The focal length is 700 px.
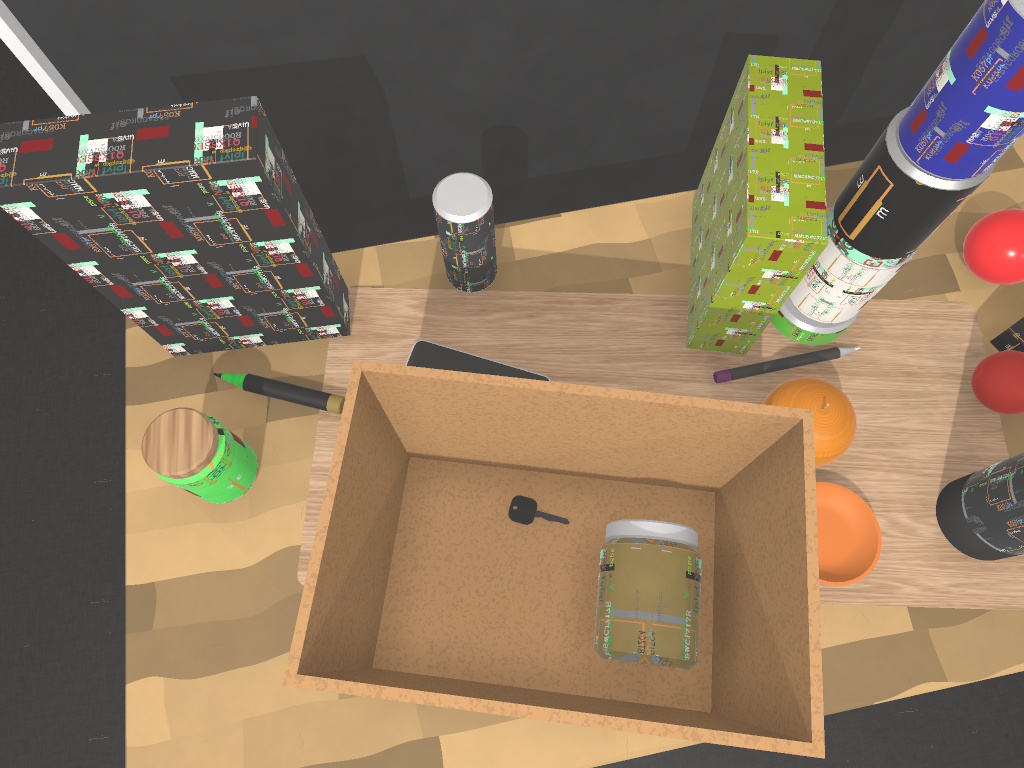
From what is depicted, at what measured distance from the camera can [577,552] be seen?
63.3 cm

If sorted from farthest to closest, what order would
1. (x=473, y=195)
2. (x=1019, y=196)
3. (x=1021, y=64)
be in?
(x=1019, y=196) > (x=473, y=195) > (x=1021, y=64)

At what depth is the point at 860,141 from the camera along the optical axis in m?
1.092

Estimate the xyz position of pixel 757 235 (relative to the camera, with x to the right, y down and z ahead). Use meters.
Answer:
(0.180, -0.109, 0.517)

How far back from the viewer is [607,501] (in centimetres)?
65.0

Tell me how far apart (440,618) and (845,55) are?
0.850 m

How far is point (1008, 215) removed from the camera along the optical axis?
68.5 cm

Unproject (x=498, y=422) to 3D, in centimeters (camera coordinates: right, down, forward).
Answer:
(-1.0, 2.9, 53.4)

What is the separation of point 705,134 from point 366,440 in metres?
0.743

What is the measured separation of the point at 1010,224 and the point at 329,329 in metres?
0.668

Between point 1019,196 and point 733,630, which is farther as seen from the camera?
point 1019,196

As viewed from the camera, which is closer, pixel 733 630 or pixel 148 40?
pixel 733 630

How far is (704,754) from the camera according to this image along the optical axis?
1.346m

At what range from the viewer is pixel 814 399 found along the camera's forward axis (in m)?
0.607

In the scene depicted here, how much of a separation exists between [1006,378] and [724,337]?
0.821ft

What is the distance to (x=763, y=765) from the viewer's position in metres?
1.338

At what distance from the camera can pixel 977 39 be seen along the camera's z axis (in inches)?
15.60
